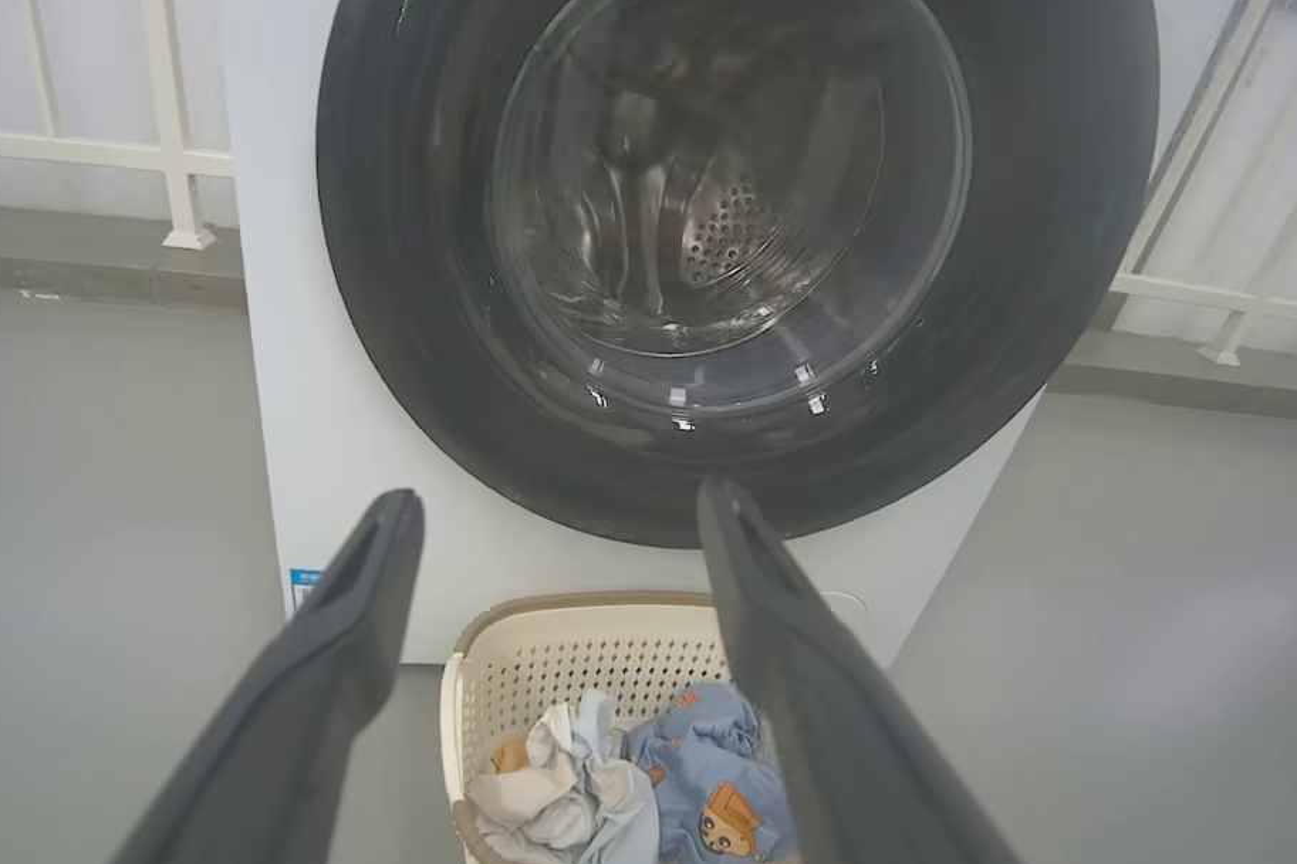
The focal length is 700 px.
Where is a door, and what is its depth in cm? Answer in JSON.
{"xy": [382, 239], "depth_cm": 40.4}
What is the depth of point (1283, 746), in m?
0.687
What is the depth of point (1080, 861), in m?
0.562
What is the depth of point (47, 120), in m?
1.117
